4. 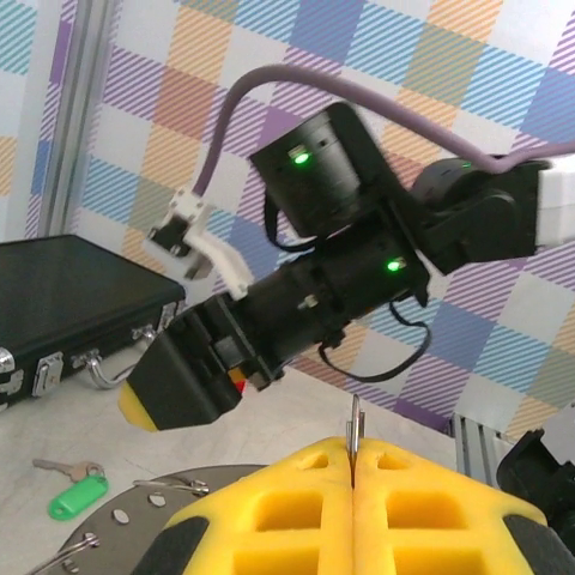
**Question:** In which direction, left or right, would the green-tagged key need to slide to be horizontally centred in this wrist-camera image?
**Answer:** right

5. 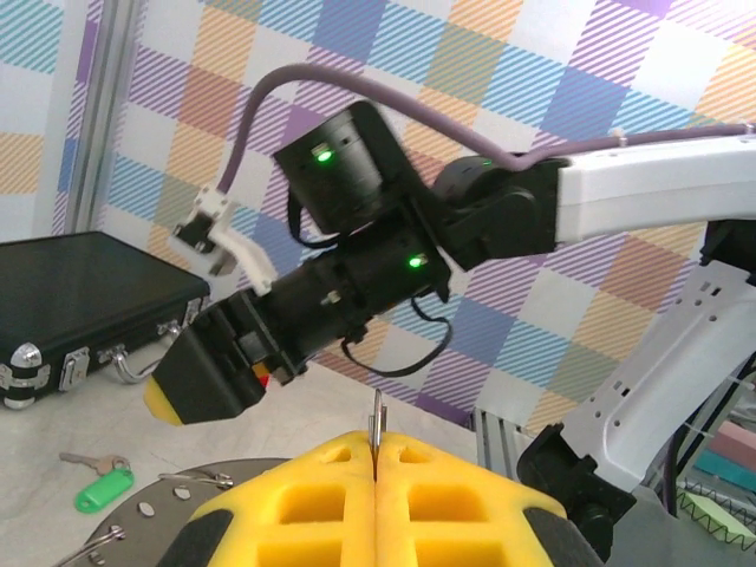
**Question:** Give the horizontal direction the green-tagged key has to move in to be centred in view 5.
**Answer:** right

